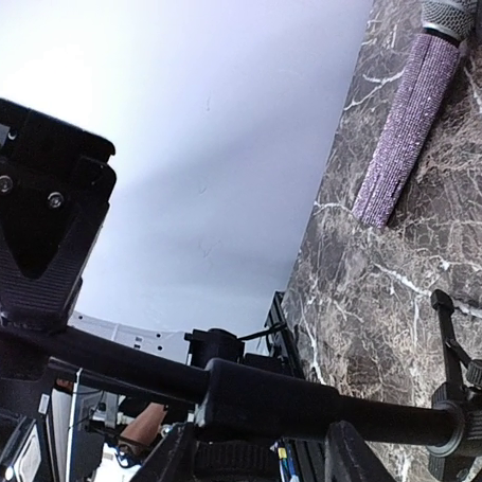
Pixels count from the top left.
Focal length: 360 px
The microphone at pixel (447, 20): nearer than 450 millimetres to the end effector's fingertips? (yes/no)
Yes

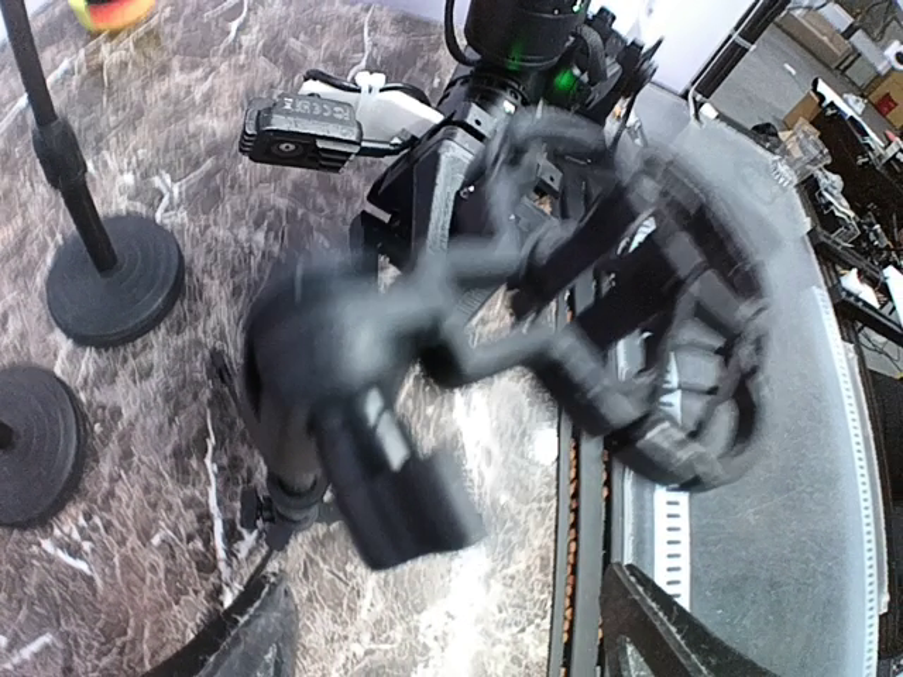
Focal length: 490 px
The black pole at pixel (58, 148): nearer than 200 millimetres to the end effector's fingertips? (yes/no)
No

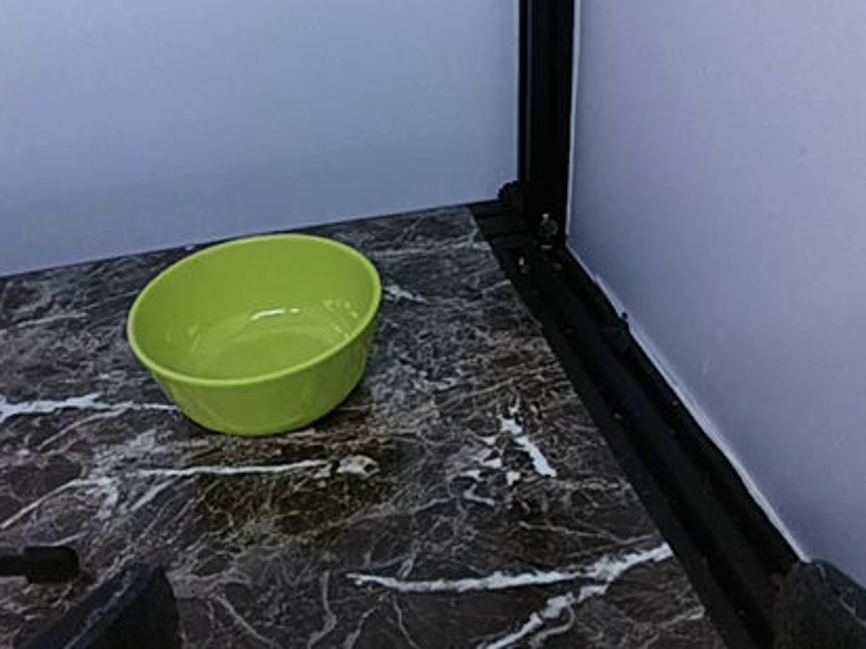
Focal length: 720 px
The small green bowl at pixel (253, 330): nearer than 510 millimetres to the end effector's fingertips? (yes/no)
Yes

